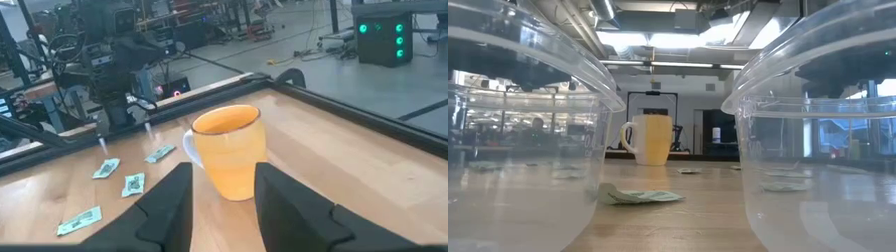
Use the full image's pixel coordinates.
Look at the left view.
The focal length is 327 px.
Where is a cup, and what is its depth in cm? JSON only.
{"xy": [226, 151], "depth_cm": 37.6}
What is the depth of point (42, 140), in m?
0.734
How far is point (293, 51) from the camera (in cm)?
416.2
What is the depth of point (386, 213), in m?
0.330
